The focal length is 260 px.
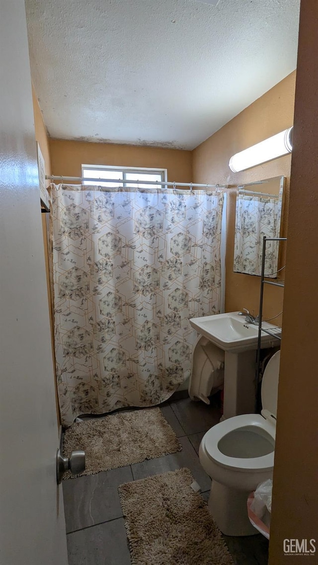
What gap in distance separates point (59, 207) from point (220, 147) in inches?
57.8

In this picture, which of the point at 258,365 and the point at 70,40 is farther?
the point at 258,365

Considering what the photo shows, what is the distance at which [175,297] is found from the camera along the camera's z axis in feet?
7.49

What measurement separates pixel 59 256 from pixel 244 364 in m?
1.56

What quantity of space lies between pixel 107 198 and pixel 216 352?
1.52 meters

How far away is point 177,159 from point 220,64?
1.31 m

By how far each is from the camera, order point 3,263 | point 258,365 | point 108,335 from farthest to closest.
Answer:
point 108,335
point 258,365
point 3,263

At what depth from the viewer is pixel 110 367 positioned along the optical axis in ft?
7.16

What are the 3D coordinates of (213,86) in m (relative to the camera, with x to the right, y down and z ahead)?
(0.35, -1.25, 1.64)

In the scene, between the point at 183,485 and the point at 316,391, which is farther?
the point at 183,485

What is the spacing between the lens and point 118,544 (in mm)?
1292

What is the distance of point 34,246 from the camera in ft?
1.87

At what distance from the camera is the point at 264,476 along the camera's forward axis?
119cm

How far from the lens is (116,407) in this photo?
2.25 metres

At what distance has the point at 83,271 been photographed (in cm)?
203

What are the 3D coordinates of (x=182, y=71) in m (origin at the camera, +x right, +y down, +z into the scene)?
(0.13, -1.23, 1.50)

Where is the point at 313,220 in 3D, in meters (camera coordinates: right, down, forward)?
(0.34, -0.14, 0.57)

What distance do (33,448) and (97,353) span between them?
174 cm

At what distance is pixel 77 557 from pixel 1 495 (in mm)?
1459

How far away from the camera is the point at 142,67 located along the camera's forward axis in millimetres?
1460

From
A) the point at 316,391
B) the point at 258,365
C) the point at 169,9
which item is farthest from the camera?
the point at 258,365

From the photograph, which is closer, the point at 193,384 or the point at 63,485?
the point at 63,485

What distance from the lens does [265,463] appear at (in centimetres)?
121
